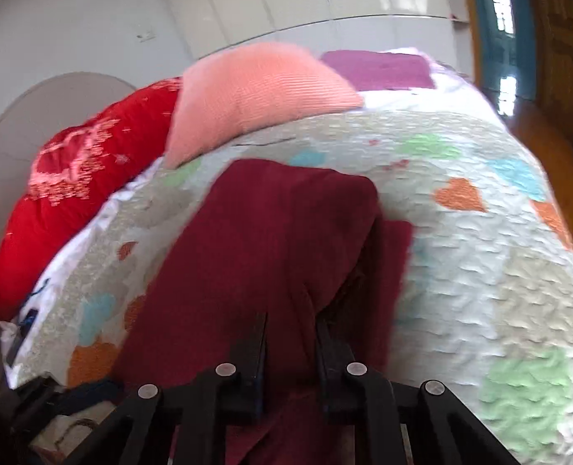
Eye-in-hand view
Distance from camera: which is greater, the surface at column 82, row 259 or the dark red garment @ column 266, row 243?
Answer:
The surface at column 82, row 259
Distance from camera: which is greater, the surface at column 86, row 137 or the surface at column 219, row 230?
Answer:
The surface at column 86, row 137
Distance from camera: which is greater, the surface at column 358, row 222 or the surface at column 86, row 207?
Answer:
The surface at column 86, row 207
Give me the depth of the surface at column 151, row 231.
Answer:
369 mm
